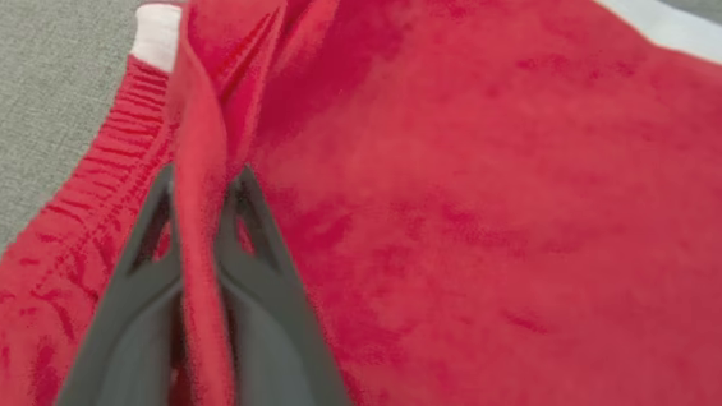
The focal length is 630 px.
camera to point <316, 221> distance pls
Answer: About 5.8in.
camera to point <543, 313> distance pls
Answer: About 5.9in.
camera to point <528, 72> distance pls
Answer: About 6.7in.
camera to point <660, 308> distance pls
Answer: About 5.9in.
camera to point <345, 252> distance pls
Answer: About 5.8in.
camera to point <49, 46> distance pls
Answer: About 8.1in.
